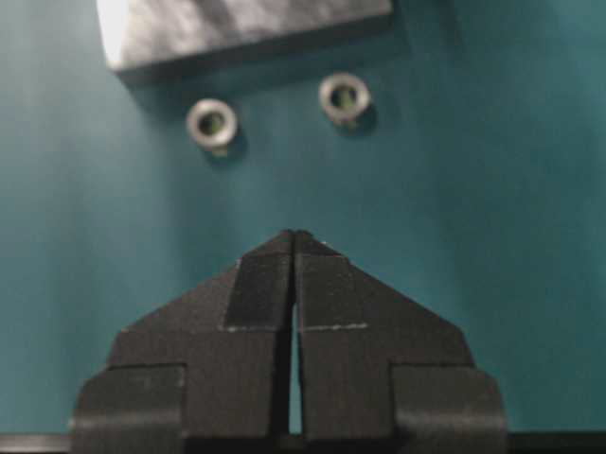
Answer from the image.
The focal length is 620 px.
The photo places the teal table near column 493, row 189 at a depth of 31.5 centimeters.
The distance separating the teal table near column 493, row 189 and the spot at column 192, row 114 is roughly 16.1 centimeters.
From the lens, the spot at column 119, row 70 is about 31.8 centimeters away.
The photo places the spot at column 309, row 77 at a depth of 33.3 centimeters.
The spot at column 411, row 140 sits 32.2 centimeters from the camera.
